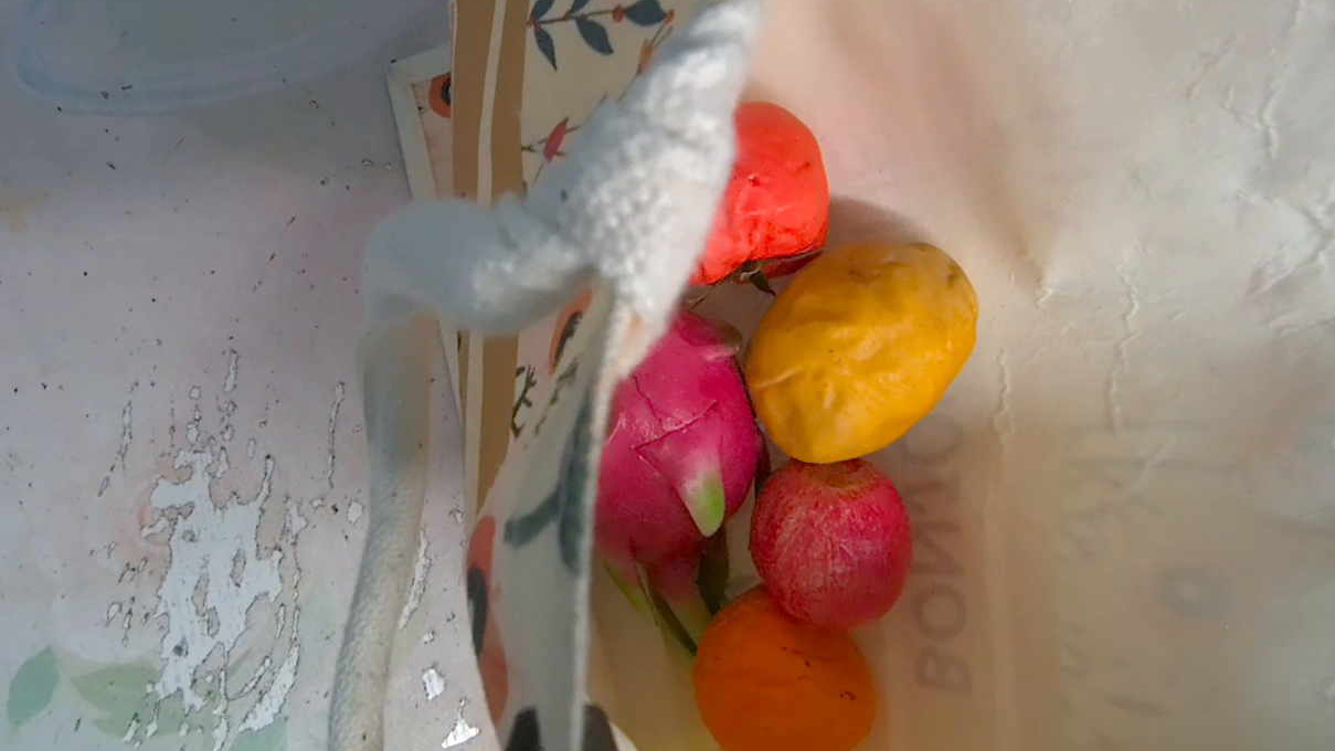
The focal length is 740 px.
Taking horizontal pixel position as a number rising toward the right, does the pink dragon fruit at (682, 440) score lower than the green leaf at (34, 679)?

no

Which direction should the green leaf at (34, 679) be nudged, left or right, to bring it sideways toward the pink dragon fruit at (682, 440) in the picture?

right

